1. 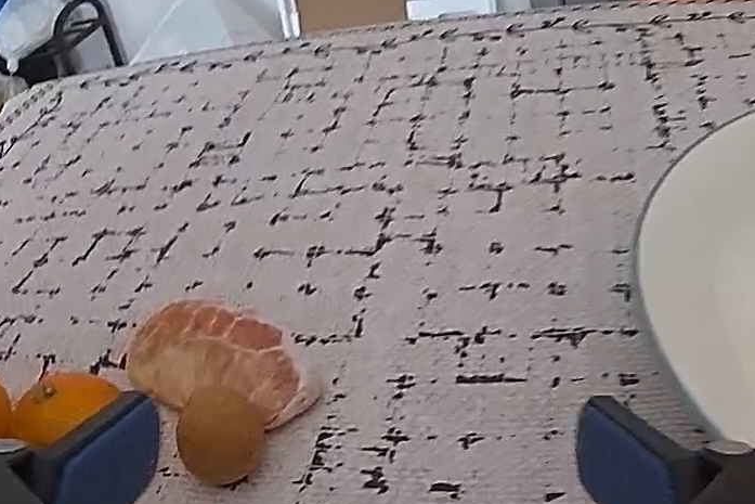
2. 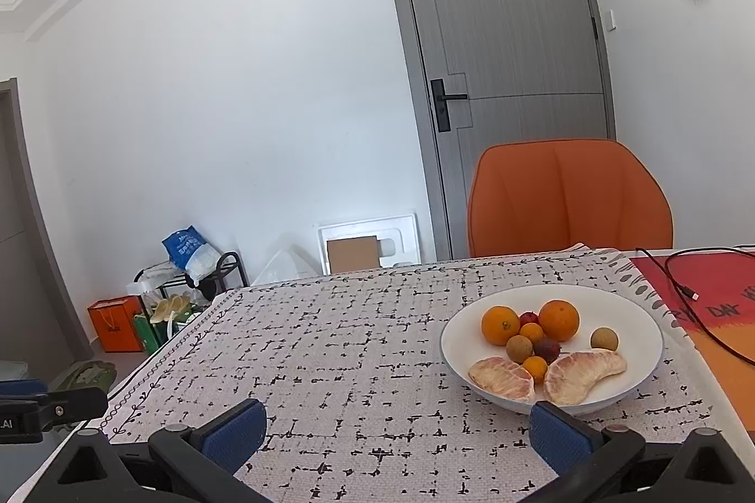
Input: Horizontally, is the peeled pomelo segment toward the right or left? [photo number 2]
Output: right
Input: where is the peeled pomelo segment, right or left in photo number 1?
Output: left
